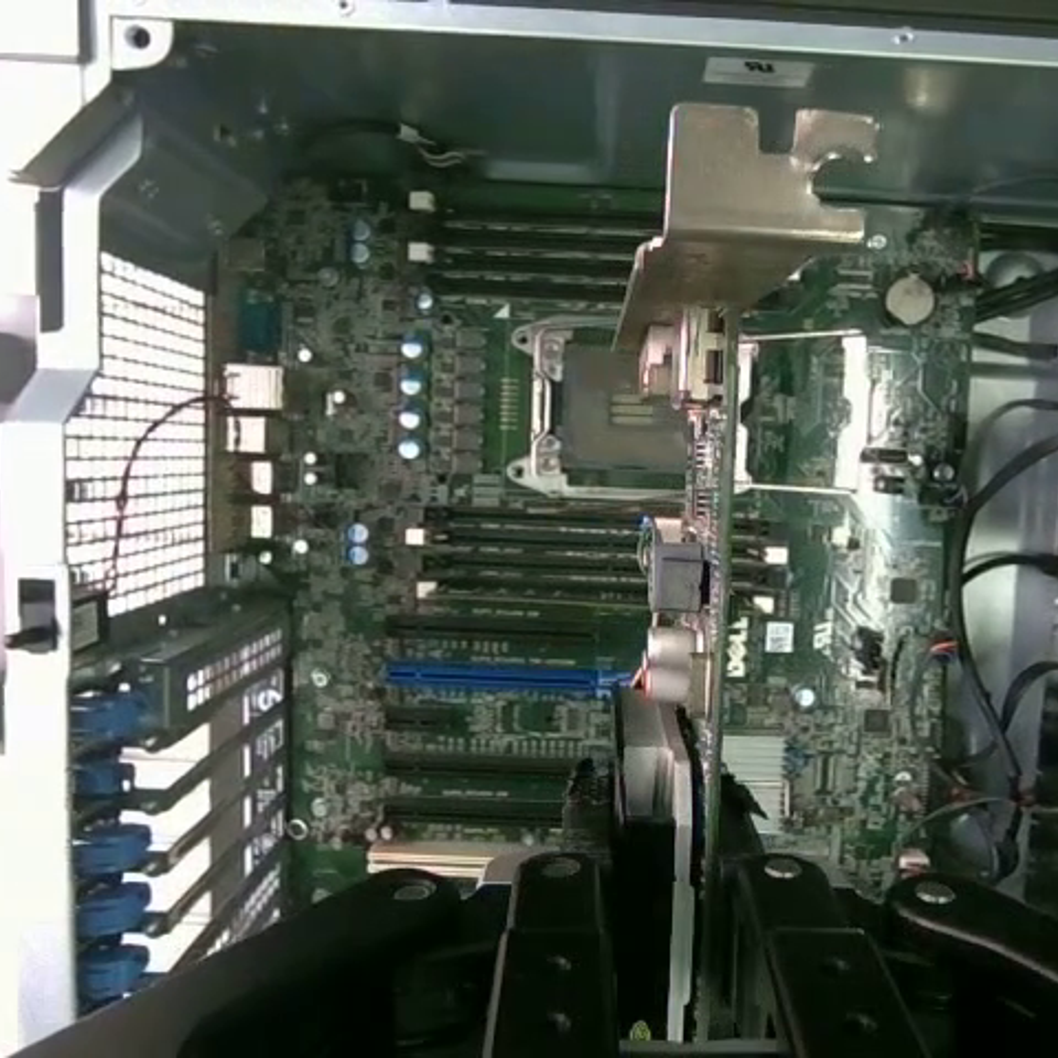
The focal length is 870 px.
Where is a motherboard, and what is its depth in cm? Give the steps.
Location: (477, 463)
Edges: (252, 540), (940, 540)
Size in the image = 940 − 252 = 688 px
Physical size ≈ 28.9 cm
Depth = focal length × physical size / size in the image = 870 × 28.9 / 688 = 36.5 cm
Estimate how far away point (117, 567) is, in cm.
26.4
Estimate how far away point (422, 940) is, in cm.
9.3
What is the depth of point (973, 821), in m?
0.378
